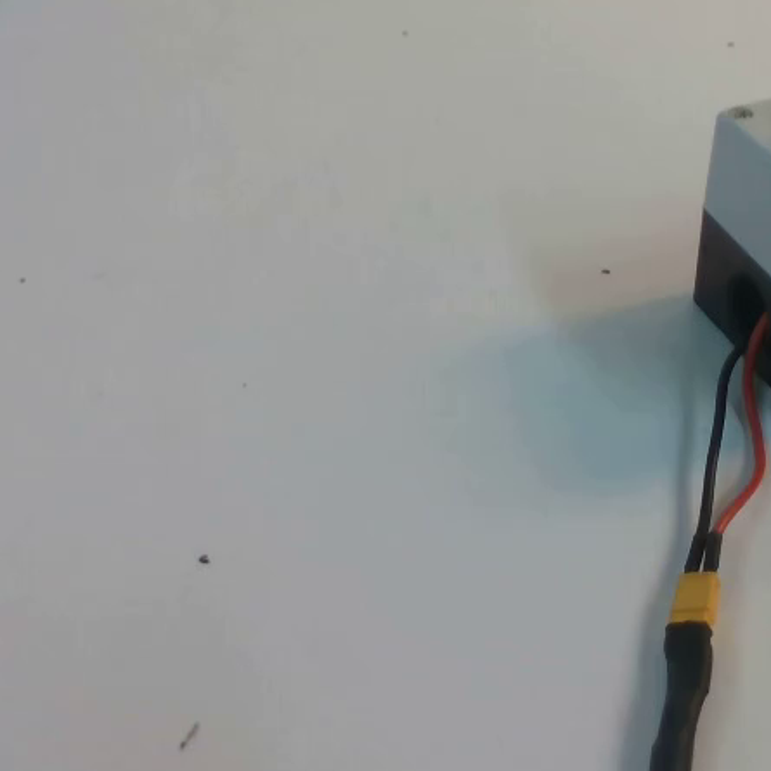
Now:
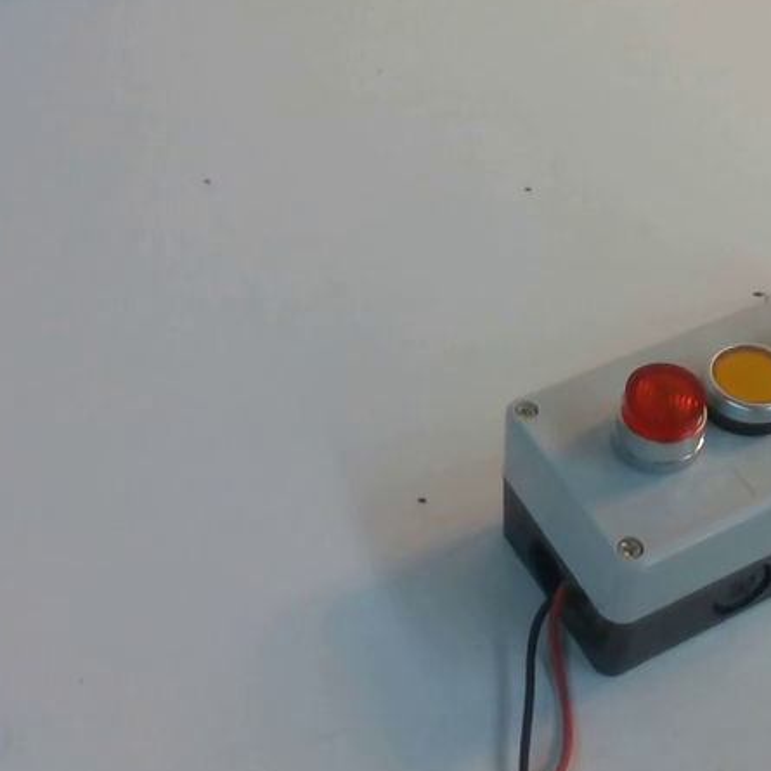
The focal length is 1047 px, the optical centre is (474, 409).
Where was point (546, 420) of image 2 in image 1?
[763, 120]
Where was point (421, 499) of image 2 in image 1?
[605, 271]
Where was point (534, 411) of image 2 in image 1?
[749, 114]
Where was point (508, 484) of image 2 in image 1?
[708, 218]
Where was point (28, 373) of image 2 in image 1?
[218, 160]
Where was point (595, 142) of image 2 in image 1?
out of view
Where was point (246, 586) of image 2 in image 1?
[417, 326]
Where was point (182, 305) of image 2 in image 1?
[371, 119]
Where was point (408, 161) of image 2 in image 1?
[604, 24]
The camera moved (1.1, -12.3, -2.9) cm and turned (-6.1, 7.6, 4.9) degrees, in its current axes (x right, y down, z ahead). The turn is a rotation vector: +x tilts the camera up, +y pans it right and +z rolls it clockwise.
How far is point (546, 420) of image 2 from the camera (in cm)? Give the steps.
In image 1: (763, 120)
Lens distortion: small
Corrected for the turn = (763, 120) rotated by (6.1, -7.6, -4.9) degrees = (595, -13)
Disparity in y = -13 − 420 = -433 px
Pixels from centre = -13 − 409 = -422 px
Depth = (focal length × move down − pixels from centre × move ahead) / disparity = (1047 × (-12.3) − (-422) × (-2.9)) / (-433) = (-12878.1 − 1223.8) / (-433) = -14101.9 / (-433) = 32.6 cm
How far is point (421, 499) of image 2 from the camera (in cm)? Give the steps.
In image 1: (605, 271)
Lens distortion: small
Corrected for the turn = (605, 271) rotated by (6.1, -7.6, -4.9) degrees = (449, 152)
Disparity in y = 152 − 499 = -347 px
Pixels from centre = 152 − 409 = -257 px
Depth = (focal length × move down − pixels from centre × move ahead) / disparity = (1047 × (-12.3) − (-257) × (-2.9)) / (-347) = (-12878.1 − 745.3) / (-347) = -13623.4 / (-347) = 39.3 cm
